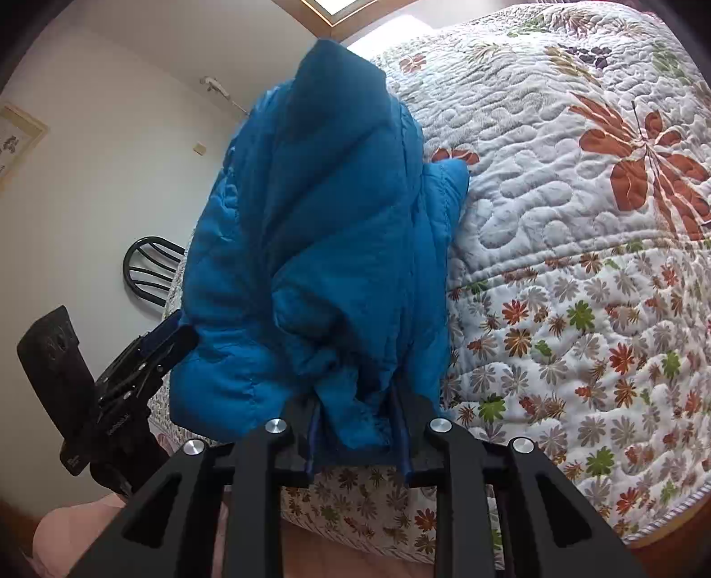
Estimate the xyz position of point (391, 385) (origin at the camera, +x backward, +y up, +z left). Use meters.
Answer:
(-0.099, -0.036, -0.014)

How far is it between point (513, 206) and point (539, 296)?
58mm

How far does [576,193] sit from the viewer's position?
0.372 feet

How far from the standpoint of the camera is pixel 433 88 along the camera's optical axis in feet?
0.820

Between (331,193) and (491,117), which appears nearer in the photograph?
(331,193)

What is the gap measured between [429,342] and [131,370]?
9.73 inches

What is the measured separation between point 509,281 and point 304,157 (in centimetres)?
11.2

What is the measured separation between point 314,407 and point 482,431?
7.6cm

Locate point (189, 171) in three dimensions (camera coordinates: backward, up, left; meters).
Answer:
(-1.452, 0.778, 1.077)

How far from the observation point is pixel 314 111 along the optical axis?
91mm

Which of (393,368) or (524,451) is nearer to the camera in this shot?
(524,451)

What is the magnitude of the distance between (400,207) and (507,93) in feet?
0.635

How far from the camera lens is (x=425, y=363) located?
0.114 m

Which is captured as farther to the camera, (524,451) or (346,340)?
(346,340)

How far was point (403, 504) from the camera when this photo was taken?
0.108 meters

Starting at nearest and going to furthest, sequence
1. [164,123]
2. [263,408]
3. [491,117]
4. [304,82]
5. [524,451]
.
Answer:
[524,451]
[304,82]
[263,408]
[491,117]
[164,123]

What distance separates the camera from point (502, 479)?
58 millimetres

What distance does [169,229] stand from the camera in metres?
1.295

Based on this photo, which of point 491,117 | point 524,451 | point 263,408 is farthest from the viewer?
point 491,117

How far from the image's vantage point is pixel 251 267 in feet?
0.418

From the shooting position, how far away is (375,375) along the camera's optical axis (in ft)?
0.318

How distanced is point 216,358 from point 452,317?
12.9 cm

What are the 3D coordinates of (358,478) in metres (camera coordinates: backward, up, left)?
(-0.128, -0.105, -0.002)
